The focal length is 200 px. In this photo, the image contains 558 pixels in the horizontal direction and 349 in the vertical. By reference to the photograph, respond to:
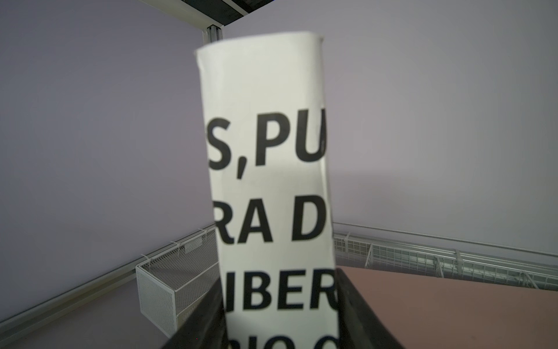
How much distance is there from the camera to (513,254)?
0.33 m

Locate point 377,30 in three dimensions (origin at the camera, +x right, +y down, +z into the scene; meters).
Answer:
(0.192, -0.257, 0.391)

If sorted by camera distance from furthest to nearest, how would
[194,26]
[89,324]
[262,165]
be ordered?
[194,26], [89,324], [262,165]

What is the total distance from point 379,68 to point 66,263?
0.67 metres

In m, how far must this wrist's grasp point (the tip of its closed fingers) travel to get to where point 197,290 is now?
0.36

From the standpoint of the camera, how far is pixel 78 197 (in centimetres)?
35.9

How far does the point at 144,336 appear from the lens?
17.37 inches

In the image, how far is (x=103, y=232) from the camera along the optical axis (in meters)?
0.39

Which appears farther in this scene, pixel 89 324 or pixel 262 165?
pixel 89 324

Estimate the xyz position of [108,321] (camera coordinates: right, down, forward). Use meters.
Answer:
(-0.344, 0.286, 0.388)

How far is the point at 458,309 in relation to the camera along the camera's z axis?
228 mm

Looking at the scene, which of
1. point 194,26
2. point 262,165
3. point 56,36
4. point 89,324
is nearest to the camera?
point 262,165

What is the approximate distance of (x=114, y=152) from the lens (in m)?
0.41

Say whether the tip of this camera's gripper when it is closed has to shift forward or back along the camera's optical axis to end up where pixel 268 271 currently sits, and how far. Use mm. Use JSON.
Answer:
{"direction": "back", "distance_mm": 30}

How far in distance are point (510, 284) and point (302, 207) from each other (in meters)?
0.48

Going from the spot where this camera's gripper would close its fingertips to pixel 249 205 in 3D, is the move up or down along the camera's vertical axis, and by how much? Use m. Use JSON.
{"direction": "up", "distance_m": 0.039}

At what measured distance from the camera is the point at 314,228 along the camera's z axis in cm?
6.3

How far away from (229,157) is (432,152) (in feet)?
1.42

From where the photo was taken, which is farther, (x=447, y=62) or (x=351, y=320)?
(x=447, y=62)

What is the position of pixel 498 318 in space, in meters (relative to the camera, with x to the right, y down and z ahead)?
(0.236, 0.154, 0.213)

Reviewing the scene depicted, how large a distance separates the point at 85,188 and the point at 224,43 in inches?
18.55

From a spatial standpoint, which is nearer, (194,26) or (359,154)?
(359,154)

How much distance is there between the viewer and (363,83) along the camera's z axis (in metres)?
0.42

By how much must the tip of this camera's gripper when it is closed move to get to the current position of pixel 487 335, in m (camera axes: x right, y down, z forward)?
(0.209, 0.108, 0.103)

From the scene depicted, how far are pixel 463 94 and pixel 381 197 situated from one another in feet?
0.73

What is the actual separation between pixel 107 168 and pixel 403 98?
0.60 m

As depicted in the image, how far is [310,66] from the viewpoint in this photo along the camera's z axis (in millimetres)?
61
